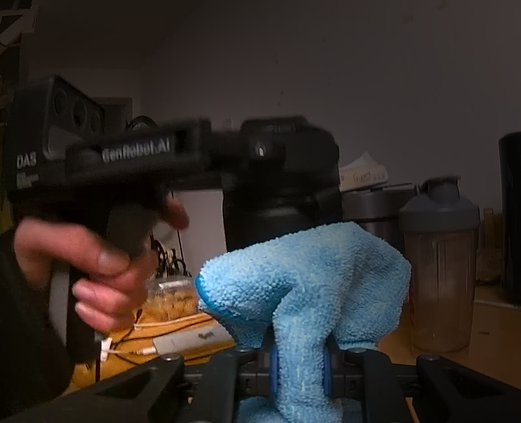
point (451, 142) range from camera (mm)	876
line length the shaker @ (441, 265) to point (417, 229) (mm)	47
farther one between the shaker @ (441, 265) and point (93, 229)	shaker @ (441, 265)
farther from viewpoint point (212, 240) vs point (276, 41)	point (212, 240)
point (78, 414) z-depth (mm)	52
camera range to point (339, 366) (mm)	88
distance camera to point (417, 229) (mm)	320
